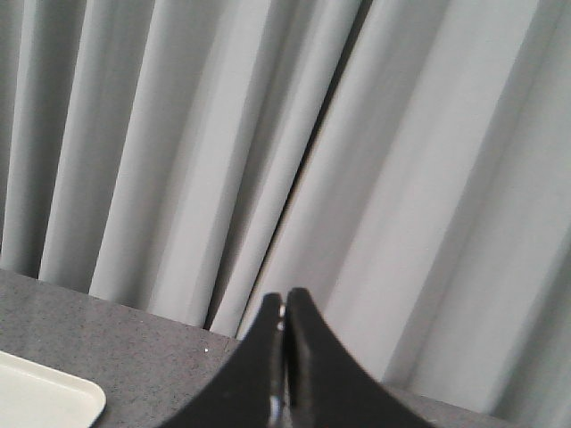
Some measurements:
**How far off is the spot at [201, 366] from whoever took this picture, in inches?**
Roughly 23.4 inches from the viewpoint.

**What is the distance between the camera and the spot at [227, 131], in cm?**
Roughly 60.9 centimetres.

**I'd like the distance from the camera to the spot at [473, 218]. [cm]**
Its depth is about 64.6 centimetres.

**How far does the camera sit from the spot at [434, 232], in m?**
The camera is 0.624 metres from the spot at [434, 232].

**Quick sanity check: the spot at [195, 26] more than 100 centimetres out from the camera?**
No

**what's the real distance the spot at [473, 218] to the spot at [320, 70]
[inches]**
Close to 12.1 inches.

